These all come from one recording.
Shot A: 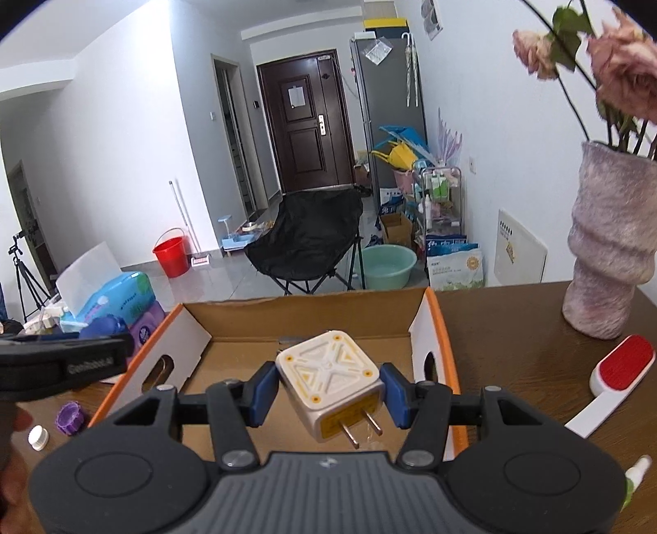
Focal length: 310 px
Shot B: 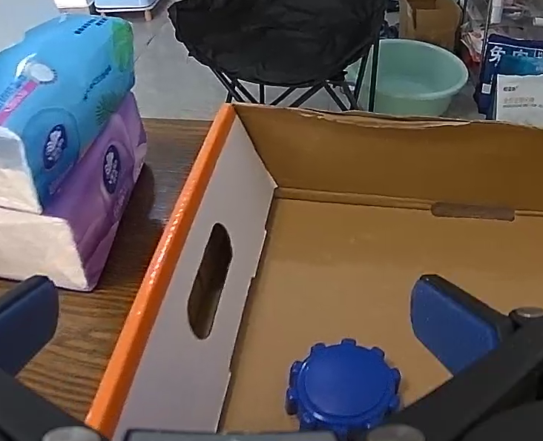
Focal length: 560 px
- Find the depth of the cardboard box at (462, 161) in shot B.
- 0.34m.
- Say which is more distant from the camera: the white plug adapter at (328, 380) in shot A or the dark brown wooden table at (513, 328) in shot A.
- The dark brown wooden table.
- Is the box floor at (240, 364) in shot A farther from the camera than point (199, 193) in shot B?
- Yes.
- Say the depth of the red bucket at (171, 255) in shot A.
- 2.52m.
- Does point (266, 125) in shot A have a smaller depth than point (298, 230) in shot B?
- No.
